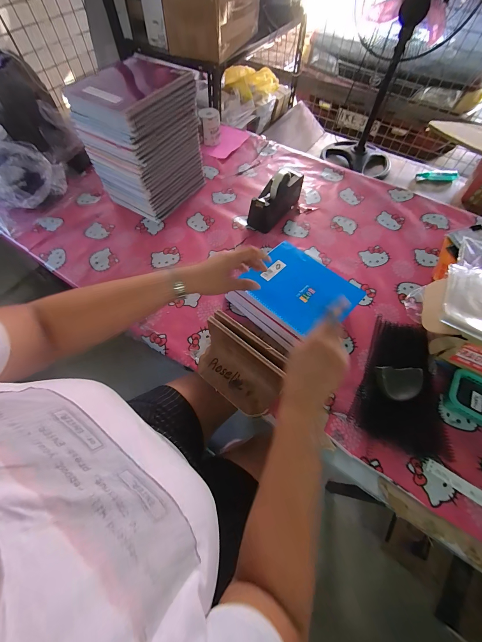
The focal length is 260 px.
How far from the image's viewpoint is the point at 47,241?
2.393 ft

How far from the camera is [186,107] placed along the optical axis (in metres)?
0.681

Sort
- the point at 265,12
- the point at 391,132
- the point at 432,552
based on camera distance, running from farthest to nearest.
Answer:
the point at 391,132, the point at 265,12, the point at 432,552

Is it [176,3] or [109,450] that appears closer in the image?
[109,450]

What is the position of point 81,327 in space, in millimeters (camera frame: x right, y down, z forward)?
(-220, 9, 354)

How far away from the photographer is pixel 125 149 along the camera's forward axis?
0.624m

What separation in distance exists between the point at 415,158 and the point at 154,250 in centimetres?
167.8

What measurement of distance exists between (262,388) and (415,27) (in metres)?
1.519

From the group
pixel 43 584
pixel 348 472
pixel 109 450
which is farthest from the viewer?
pixel 348 472

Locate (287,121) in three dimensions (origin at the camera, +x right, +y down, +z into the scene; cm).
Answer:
(28.0, -118.8, 153.4)

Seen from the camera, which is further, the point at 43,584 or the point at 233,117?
the point at 233,117

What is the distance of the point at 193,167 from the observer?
0.816 metres

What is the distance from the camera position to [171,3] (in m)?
0.871

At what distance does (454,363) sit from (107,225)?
968 millimetres

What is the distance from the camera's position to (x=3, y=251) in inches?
39.96

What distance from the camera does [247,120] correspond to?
128.6cm

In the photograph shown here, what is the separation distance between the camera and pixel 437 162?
1471 mm

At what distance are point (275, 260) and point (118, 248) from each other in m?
0.447

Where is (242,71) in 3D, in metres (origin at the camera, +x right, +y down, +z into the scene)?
(0.009, -1.285, 1.323)

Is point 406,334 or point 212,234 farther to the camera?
point 212,234

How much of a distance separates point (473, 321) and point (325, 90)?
1.959 metres

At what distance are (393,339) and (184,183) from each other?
2.467ft

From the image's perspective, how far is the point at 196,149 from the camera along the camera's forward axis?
2.591ft
